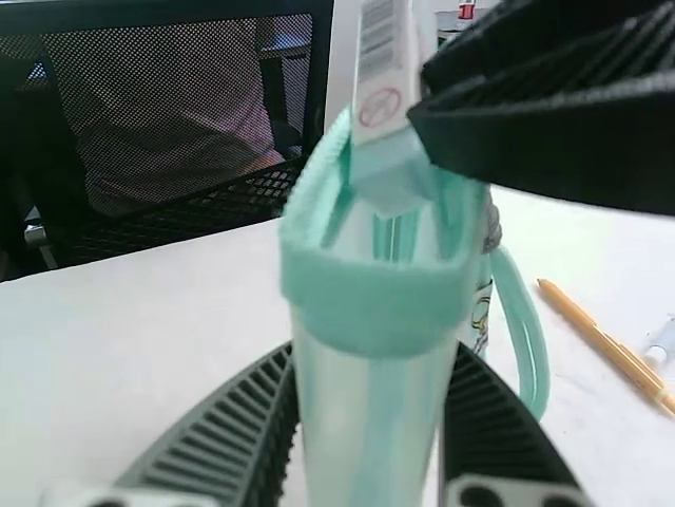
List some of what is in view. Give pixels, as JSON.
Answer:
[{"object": "mint-green pouch", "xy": [370, 305]}]

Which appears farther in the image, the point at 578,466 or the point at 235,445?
the point at 578,466

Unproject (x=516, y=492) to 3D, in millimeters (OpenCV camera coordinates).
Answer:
(27, 36, 70)

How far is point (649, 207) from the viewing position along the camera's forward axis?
6.7 centimetres

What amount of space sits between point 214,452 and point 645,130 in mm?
82

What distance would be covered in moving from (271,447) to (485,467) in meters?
0.038

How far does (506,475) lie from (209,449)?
50mm

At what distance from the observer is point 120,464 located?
0.254 m

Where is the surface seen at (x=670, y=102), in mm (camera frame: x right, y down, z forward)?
(42, -18, 59)

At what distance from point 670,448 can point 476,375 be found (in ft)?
0.770

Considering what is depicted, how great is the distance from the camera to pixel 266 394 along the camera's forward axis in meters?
0.100

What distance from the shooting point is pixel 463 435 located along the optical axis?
0.294ft

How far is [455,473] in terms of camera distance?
0.082 metres

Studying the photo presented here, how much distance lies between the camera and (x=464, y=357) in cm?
11.0

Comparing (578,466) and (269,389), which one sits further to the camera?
(578,466)

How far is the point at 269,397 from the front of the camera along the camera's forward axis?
3.92 inches

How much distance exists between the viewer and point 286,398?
0.341ft
